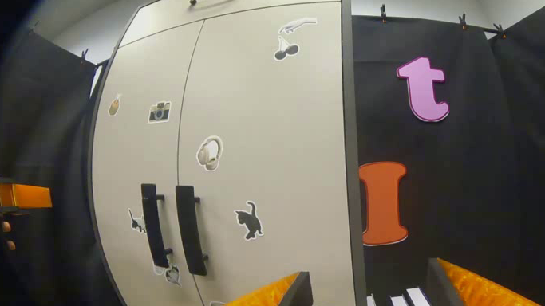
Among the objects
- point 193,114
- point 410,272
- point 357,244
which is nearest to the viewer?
point 357,244

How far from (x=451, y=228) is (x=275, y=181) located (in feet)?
2.830

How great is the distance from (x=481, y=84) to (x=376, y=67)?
523mm

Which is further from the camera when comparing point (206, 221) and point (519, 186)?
point (519, 186)

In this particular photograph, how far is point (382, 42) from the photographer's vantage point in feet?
3.490

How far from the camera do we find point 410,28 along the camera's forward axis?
3.426ft

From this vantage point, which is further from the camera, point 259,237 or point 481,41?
point 481,41

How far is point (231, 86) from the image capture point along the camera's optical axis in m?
0.493

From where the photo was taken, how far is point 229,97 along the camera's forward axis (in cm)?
48.9

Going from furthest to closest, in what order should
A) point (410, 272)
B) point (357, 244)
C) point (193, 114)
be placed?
1. point (410, 272)
2. point (193, 114)
3. point (357, 244)

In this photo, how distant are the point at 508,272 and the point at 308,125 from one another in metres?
1.078

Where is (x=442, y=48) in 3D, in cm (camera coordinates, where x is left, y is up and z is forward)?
(-79.2, 62.4, 96.6)

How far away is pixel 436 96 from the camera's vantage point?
3.073ft

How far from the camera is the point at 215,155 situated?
1.563ft

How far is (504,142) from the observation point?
0.732 metres

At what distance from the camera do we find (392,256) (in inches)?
34.88

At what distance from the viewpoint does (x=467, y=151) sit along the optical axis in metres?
0.844

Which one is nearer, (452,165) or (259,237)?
(259,237)

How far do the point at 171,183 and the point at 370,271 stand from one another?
877 millimetres

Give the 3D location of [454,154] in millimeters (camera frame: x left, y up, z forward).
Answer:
(-748, -5, 865)

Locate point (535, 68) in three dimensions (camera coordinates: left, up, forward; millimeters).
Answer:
(-953, 410, 528)

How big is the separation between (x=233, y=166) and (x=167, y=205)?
171 mm

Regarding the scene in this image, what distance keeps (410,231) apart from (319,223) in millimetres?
707
